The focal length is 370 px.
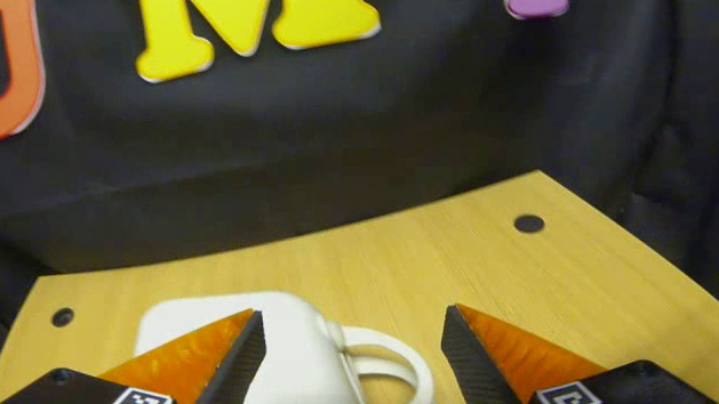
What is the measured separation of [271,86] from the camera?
45.2 cm

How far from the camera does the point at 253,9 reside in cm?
38.9

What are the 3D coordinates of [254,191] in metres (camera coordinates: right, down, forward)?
(-0.159, -0.016, 0.532)

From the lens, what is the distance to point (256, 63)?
0.431 meters

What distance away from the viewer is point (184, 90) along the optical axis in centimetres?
42.5

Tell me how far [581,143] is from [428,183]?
1.128 feet

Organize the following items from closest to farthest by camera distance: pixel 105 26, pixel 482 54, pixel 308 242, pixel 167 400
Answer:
pixel 167 400
pixel 105 26
pixel 482 54
pixel 308 242

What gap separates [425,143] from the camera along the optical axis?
1.838ft

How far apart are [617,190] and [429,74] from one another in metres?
0.561

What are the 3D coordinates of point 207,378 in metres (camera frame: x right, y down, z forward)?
(-0.046, 0.063, 0.092)

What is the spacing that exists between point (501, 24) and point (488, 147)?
0.793 ft

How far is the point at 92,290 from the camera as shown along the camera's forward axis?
50.5 centimetres

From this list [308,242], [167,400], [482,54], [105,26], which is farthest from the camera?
[308,242]

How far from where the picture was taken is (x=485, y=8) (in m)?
0.453

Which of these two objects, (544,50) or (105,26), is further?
(544,50)

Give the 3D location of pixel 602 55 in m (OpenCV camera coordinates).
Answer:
(0.480, -0.308, 0.535)

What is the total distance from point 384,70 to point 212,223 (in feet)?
1.233

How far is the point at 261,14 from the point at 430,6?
238 millimetres

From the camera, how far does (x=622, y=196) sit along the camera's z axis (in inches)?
27.42

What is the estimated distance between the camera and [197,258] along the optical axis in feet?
1.888

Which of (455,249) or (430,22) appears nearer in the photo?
(430,22)

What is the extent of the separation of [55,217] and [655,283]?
0.950m

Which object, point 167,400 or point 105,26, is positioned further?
point 105,26
